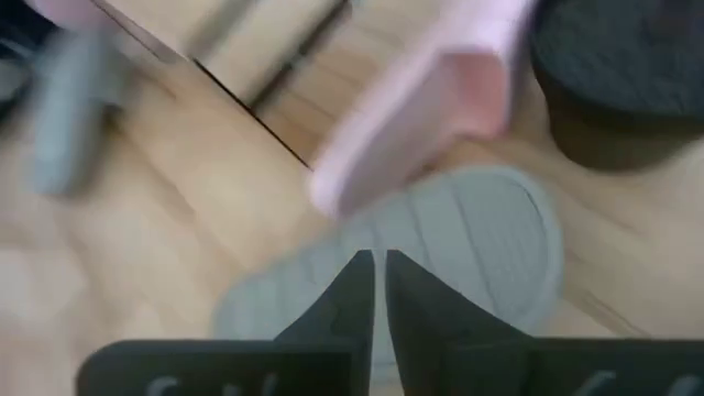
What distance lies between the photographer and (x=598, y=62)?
16.2 centimetres

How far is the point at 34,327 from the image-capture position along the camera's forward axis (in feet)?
1.286

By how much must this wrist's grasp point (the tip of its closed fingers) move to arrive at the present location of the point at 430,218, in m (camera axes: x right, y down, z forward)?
(0.039, -0.007, 0.113)

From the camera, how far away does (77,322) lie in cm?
37.0

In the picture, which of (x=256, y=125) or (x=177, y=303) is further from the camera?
(x=256, y=125)

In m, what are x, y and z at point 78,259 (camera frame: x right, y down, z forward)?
(-0.313, 0.069, 0.405)

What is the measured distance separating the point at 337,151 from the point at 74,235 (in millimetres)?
388

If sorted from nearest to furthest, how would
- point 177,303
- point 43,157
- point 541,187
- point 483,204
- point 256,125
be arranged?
point 483,204
point 541,187
point 177,303
point 256,125
point 43,157

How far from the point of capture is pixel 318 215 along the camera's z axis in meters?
0.307

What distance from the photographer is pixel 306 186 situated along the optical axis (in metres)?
0.324

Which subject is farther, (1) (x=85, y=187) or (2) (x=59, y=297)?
(1) (x=85, y=187)

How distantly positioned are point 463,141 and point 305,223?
14.8 cm

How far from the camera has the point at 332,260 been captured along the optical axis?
232 millimetres

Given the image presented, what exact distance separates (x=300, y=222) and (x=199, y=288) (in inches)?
4.55

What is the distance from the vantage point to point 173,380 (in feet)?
0.115

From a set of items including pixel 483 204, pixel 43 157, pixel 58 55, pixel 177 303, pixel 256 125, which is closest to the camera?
pixel 483 204

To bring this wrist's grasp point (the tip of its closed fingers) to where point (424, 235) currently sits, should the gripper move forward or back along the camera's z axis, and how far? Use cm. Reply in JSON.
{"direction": "forward", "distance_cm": 11.1}

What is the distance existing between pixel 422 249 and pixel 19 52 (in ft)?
2.545

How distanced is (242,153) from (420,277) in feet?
1.040

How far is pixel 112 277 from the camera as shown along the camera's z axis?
374 mm

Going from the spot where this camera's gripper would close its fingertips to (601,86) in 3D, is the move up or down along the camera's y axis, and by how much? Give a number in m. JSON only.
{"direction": "up", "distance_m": 0.069}

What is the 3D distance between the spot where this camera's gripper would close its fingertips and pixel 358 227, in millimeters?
127

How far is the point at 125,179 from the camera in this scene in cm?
42.4

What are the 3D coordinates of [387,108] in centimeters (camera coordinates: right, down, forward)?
(2.2, -5.4, 21.3)

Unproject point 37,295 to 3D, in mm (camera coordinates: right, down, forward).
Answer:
(-363, 112, 409)

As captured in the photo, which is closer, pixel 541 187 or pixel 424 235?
pixel 424 235

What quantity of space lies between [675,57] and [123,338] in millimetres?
449
